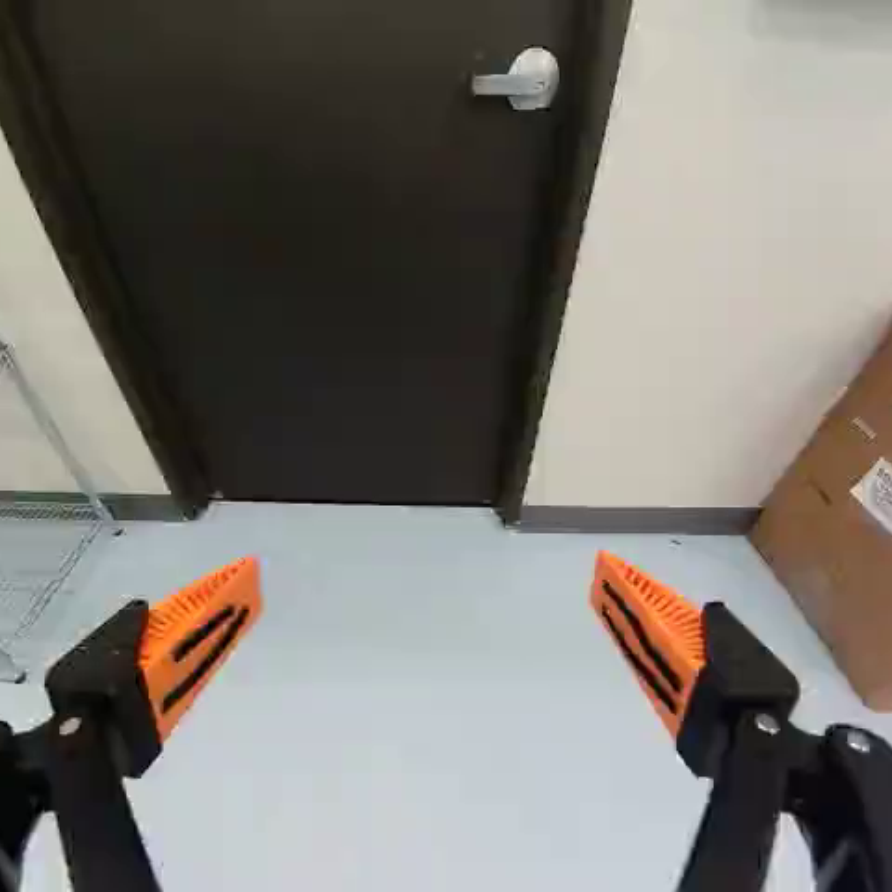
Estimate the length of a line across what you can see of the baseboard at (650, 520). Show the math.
Physical size ≈ 69.4 cm
Endpoints: (519, 519), (755, 521)
Apparent size = √((755 - 519)² + (521 - 519)²) = 236 px
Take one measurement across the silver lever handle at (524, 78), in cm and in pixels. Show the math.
Physical size ≈ 13.9 cm
Endpoints: (472, 78), (558, 78)
Apparent size = 558 - 472 = 86 px
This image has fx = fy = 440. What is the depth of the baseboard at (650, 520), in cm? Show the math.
Depth = focal length · physical size / apparent size = 440 · 69.4 / 236 = 129.4 cm
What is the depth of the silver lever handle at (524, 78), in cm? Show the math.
Depth = focal length · physical size / apparent size = 440 · 13.9 / 86 = 71.1 cm
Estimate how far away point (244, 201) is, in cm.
90.4
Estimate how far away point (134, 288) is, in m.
1.016
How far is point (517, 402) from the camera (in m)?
1.175
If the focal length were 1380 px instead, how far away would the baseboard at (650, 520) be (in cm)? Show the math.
Depth = focal length · physical size / apparent size = 1380 · 69.4 / 236 = 405.8 cm
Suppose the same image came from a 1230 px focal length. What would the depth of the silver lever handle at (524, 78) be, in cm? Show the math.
Depth = focal length · physical size / apparent size = 1230 · 13.9 / 86 = 198.8 cm
